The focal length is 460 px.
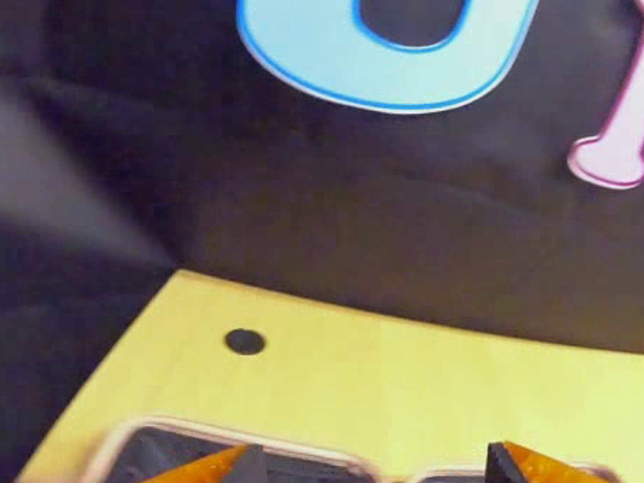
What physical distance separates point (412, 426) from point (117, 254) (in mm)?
463

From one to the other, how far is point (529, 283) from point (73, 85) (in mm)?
648

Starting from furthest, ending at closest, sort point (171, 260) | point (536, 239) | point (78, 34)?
point (171, 260), point (536, 239), point (78, 34)

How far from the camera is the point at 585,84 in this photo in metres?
0.403

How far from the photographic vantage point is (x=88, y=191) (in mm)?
536

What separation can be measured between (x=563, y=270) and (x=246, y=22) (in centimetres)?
52.0

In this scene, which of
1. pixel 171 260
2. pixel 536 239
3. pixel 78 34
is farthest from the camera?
pixel 171 260

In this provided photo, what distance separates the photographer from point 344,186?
1.671ft

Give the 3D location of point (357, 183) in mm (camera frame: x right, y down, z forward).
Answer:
(39, -74, 506)

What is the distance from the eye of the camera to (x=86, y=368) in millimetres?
588

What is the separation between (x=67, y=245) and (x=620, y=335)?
853 mm

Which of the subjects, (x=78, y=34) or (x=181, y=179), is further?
(x=181, y=179)

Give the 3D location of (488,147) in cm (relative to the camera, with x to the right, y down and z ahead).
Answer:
(17.8, -11.8, 45.9)

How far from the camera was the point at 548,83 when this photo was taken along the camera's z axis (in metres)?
0.407

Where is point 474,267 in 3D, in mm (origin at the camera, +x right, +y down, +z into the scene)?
(196, 39, 563)

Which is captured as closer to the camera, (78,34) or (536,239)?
(78,34)

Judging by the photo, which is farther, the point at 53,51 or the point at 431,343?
the point at 431,343

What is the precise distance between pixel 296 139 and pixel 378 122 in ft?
0.298

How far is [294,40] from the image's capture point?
0.393m

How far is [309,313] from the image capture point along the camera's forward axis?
2.149 feet

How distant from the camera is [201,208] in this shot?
0.552 meters

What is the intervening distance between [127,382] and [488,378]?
465 millimetres

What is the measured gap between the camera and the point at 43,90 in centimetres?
44.6
